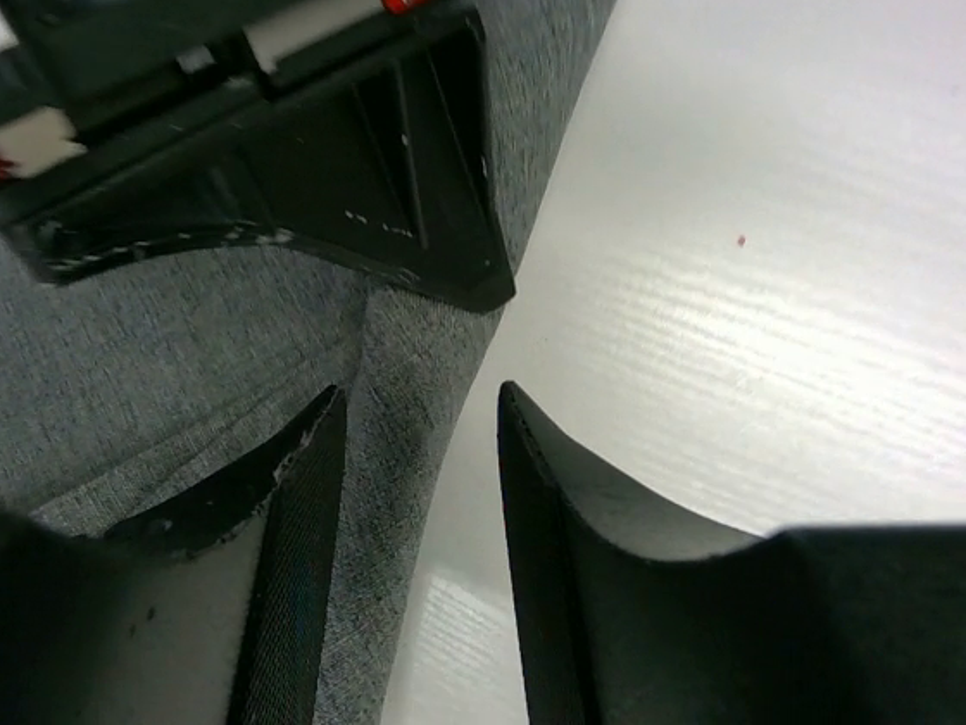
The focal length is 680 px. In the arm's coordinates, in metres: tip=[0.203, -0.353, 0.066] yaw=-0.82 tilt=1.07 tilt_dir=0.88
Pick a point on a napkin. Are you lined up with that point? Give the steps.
Napkin: pixel (173, 327)
Where the gripper would land, going straight down: (455, 406)
Offset right in the image ≈ -0.097 m
Offset up in the image ≈ 0.028 m
Image right, in the arm's axes = (cos(yaw), sin(yaw)) = (cos(-0.82), sin(-0.82)) = (0.682, -0.731)
Image up, in the arm's axes = (-sin(yaw), cos(yaw)) = (0.731, 0.682)
Move = offset right × image right + offset up × image up = -0.097 × (0.682, -0.731) + 0.028 × (0.731, 0.682) = (-0.046, 0.090) m
New position = tip + move = (0.203, -0.353) + (-0.046, 0.090) = (0.157, -0.263) m
Length of the move = √((-0.046)² + 0.090²) = 0.101 m
Lined up (within 0.02 m)? 0.101 ≥ 0.02, so no
